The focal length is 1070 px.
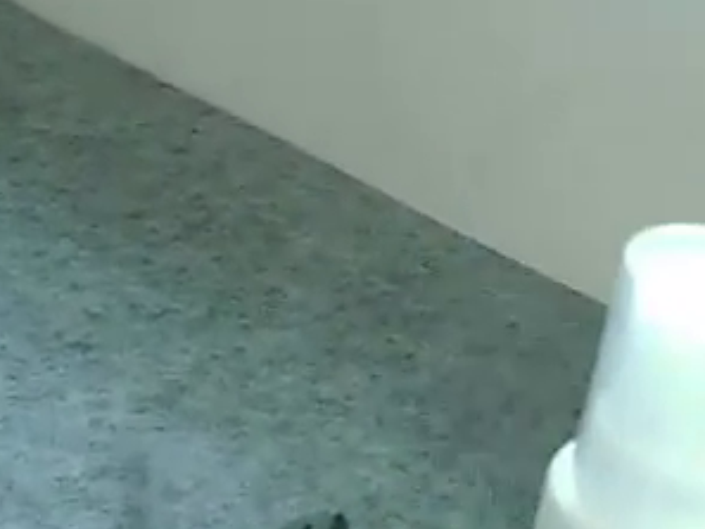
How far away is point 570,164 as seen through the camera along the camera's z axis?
14.48 inches

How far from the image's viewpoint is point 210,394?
29.6 centimetres

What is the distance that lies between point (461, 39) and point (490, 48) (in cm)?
1.2

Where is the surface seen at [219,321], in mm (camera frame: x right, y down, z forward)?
(-40, 17, 329)

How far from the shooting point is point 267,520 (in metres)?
0.256

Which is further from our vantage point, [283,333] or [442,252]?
[442,252]

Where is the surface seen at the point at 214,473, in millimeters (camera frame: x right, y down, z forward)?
(-34, 52, 269)

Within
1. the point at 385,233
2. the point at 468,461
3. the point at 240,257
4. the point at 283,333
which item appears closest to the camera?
the point at 468,461

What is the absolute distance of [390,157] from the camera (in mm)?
419

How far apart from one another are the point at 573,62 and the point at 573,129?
2.2 cm

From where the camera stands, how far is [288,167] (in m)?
0.429

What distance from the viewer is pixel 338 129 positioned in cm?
43.3

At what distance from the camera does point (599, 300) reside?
0.371 meters

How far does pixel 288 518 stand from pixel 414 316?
0.104m

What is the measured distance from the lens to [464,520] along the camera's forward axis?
265 millimetres

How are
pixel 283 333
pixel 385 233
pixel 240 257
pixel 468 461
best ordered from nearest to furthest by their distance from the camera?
pixel 468 461, pixel 283 333, pixel 240 257, pixel 385 233

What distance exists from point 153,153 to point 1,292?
0.368 feet

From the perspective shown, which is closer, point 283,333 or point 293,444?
point 293,444

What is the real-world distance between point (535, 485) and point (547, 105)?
0.145 meters

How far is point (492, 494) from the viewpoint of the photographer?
0.902 feet

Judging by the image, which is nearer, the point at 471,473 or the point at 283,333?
the point at 471,473

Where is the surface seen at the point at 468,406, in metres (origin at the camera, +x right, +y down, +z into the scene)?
(0.034, 0.041, 0.307)

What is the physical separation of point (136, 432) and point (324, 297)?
0.089 meters
